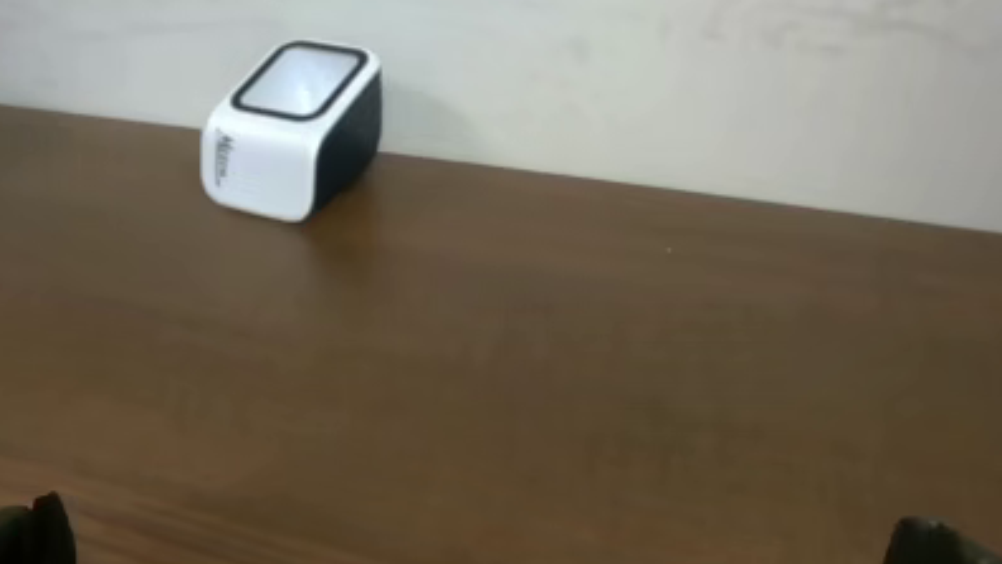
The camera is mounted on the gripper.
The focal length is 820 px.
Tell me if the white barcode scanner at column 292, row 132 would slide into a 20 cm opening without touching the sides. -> Yes.
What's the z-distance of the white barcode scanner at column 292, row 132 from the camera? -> Relative to the camera, the white barcode scanner at column 292, row 132 sits at a depth of 0.525 m.
